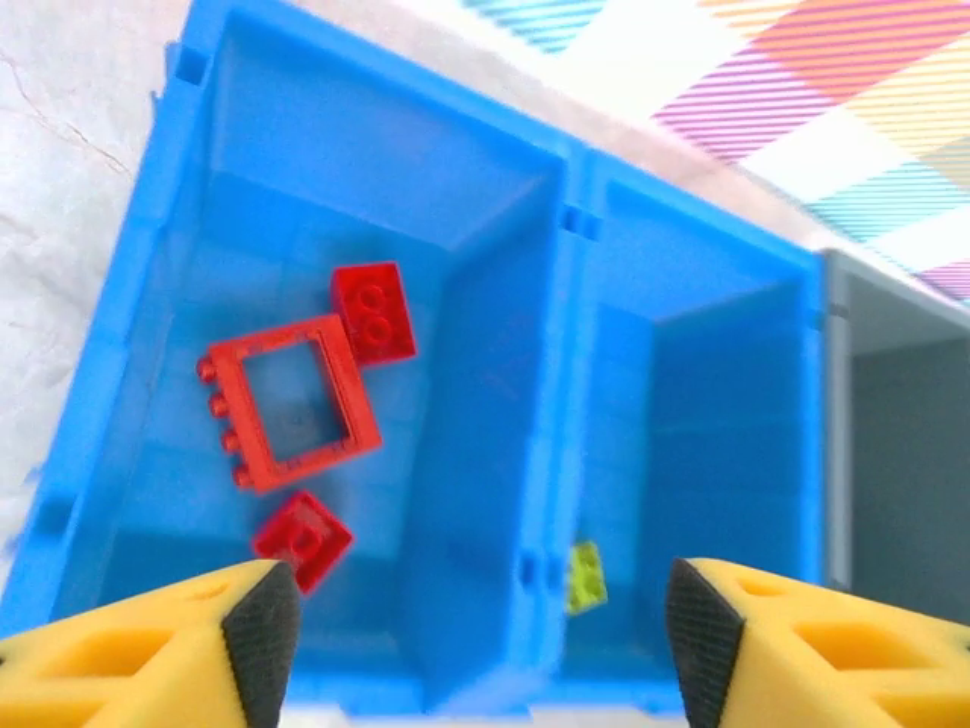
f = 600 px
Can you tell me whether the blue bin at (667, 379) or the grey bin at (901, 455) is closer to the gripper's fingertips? The blue bin
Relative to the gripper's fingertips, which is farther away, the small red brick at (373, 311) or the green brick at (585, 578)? The green brick
